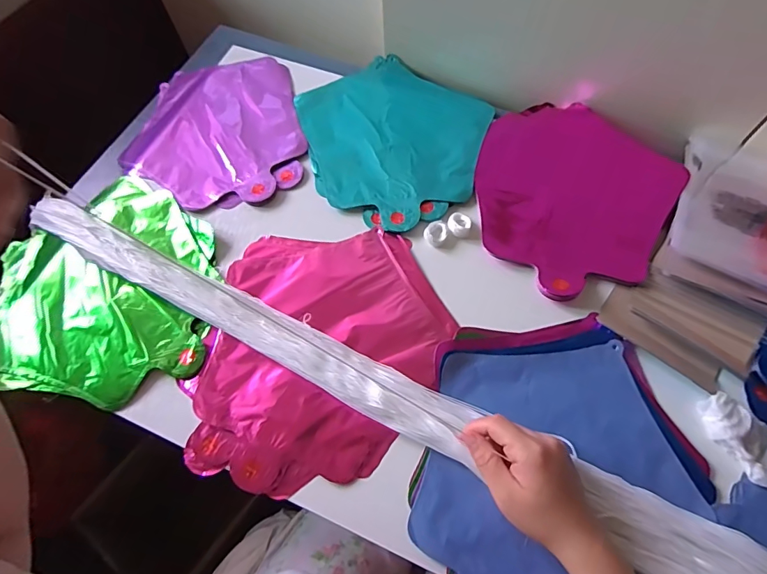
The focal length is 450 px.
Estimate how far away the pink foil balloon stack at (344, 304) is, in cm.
43.4
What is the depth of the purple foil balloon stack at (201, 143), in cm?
56.2
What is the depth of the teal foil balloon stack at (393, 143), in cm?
54.9
